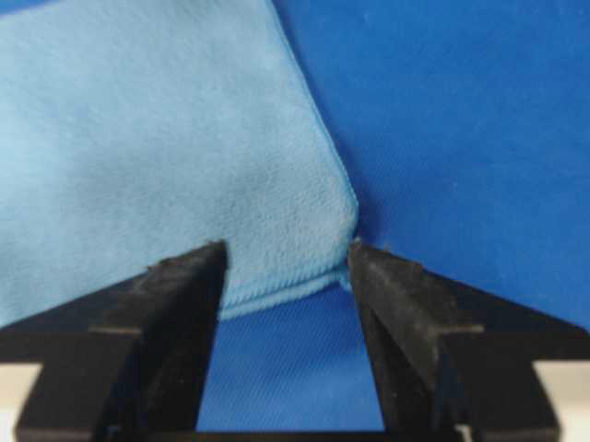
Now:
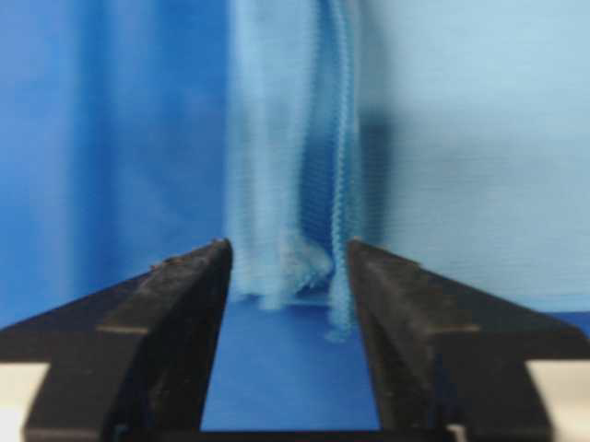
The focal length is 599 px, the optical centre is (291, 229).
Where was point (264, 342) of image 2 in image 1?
out of view
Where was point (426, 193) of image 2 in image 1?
out of view
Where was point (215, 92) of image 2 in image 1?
out of view
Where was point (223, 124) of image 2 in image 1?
out of view
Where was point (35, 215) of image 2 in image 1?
out of view
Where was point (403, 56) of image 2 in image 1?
out of view
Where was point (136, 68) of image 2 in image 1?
out of view
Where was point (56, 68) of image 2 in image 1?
out of view
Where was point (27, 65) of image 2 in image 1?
out of view
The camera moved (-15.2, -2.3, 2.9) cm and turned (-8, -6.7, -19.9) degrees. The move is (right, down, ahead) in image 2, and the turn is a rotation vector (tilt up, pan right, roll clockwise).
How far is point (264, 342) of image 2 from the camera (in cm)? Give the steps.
Match in image 1: out of view, so can't triangulate
Estimated depth: about 21.0 cm
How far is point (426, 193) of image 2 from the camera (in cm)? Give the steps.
Match in image 1: out of view, so can't triangulate
Estimated depth: about 20.8 cm
